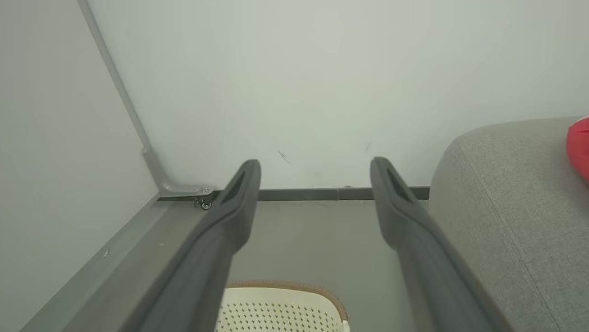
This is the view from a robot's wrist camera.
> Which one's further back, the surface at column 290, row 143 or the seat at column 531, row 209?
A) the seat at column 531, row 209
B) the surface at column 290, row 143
B) the surface at column 290, row 143
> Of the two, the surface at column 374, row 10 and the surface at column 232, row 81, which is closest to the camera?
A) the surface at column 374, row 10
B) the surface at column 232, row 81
A) the surface at column 374, row 10
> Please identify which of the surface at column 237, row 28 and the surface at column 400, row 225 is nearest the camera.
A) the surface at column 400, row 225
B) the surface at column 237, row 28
A) the surface at column 400, row 225
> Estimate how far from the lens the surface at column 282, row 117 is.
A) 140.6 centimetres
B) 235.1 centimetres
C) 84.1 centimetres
C) 84.1 centimetres
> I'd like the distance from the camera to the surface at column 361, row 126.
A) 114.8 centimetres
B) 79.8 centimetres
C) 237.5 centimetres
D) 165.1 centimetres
B) 79.8 centimetres
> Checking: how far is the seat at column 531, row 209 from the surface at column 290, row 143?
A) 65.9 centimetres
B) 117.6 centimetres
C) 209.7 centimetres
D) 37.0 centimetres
A) 65.9 centimetres
